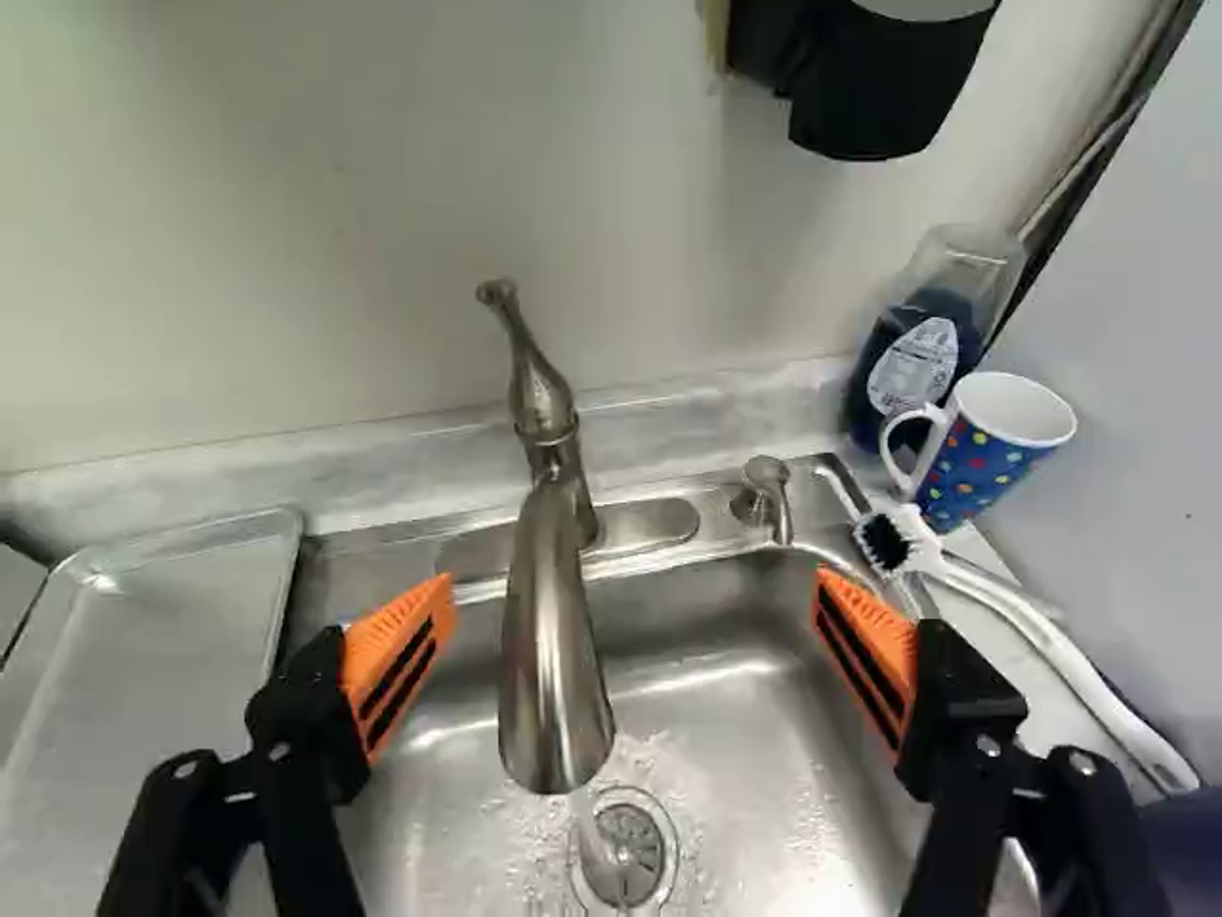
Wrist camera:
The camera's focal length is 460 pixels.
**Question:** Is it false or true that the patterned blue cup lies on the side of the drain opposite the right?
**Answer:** false

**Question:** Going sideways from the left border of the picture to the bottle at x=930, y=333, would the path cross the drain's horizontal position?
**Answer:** yes

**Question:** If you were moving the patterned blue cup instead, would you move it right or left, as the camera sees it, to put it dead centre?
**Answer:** left

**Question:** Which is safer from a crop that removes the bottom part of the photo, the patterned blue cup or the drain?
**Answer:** the patterned blue cup

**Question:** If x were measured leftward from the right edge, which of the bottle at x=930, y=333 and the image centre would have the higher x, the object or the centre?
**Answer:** the centre

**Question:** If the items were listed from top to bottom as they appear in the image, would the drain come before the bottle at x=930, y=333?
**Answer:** no

